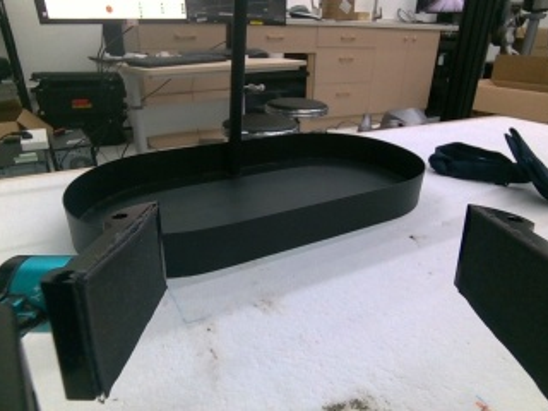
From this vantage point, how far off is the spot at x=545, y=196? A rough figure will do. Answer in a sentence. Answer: Seen from the camera, the spot at x=545, y=196 lies at a depth of 13 inches.
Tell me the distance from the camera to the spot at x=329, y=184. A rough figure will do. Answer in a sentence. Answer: The spot at x=329, y=184 has a depth from the camera of 14 inches.
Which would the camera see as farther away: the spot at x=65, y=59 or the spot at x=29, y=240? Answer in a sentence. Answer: Measured from the camera, the farther of the spot at x=65, y=59 and the spot at x=29, y=240 is the spot at x=65, y=59.
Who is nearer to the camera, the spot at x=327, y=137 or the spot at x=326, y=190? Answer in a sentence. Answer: Weighing the spot at x=327, y=137 against the spot at x=326, y=190 for camera distance, the nearer is the spot at x=326, y=190.
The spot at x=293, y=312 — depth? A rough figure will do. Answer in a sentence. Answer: The camera sees the spot at x=293, y=312 at a depth of 8 inches.
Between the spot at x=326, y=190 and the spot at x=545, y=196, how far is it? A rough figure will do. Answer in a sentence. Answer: The distance separating the spot at x=545, y=196 and the spot at x=326, y=190 is roughly 8 inches.
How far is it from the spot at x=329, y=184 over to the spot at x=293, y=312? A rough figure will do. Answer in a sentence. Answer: A straight line from the spot at x=329, y=184 to the spot at x=293, y=312 would be 7 inches long.
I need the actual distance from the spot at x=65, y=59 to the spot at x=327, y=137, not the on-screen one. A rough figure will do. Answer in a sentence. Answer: Between the spot at x=65, y=59 and the spot at x=327, y=137, the distance is 116 inches.
